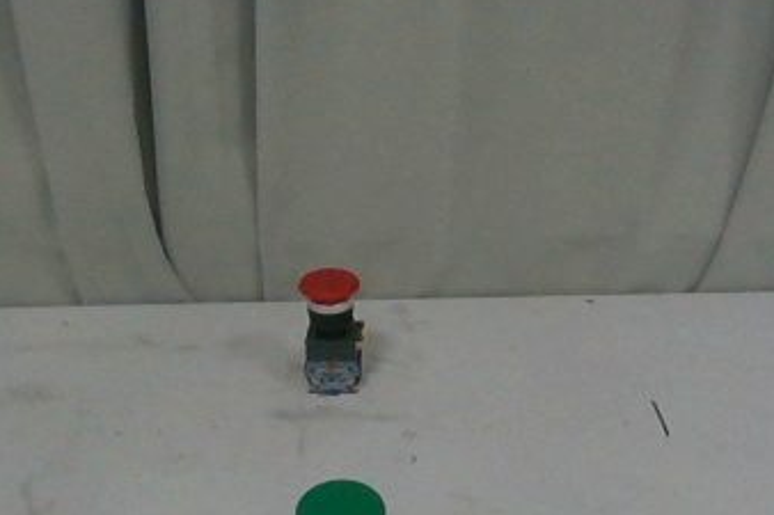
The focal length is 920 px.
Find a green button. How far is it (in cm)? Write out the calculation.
Pixel: (340, 513)
Edge pixels: (296, 513), (383, 513)
Span in the image = 383 - 296 = 87 px
Physical span ≈ 3.6 cm
Depth = focal length × physical span / span in the image = 920 × 3.6 / 87 = 38.1 cm
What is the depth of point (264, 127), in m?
0.603
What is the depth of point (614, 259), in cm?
67.6
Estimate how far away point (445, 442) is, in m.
0.546
